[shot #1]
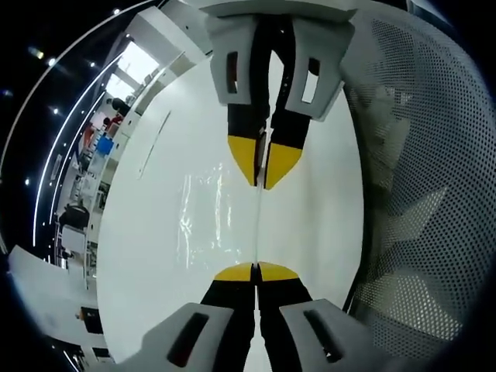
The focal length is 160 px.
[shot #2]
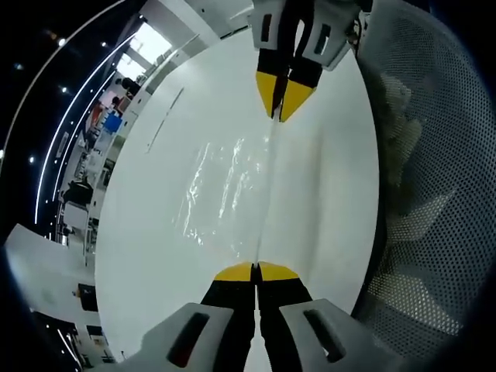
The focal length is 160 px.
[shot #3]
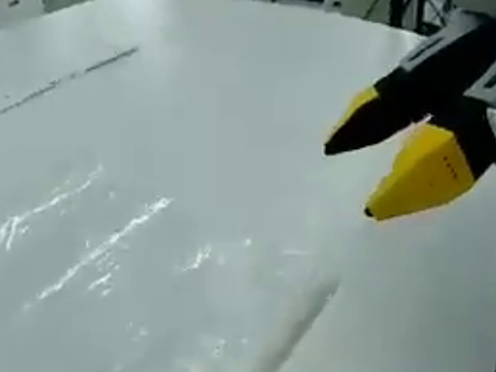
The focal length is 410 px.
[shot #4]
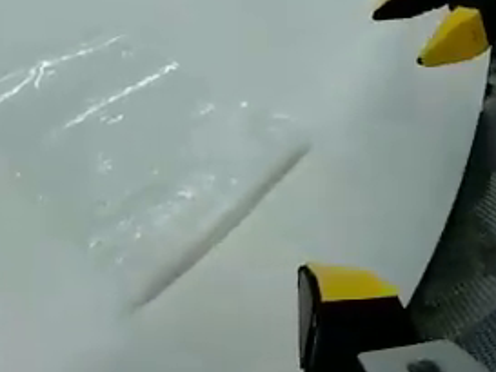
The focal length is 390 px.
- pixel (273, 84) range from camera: 326 millimetres
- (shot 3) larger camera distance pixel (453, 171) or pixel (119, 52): Pixel (119, 52)
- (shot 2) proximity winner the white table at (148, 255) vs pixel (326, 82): Pixel (326, 82)
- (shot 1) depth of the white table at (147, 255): 302 millimetres
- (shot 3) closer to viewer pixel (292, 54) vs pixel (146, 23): Pixel (292, 54)
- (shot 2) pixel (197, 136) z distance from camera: 324 millimetres
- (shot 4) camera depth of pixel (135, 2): 395 millimetres
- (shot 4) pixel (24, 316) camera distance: 170 millimetres
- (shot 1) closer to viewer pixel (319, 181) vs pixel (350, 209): Pixel (350, 209)
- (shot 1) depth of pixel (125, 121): 1607 millimetres
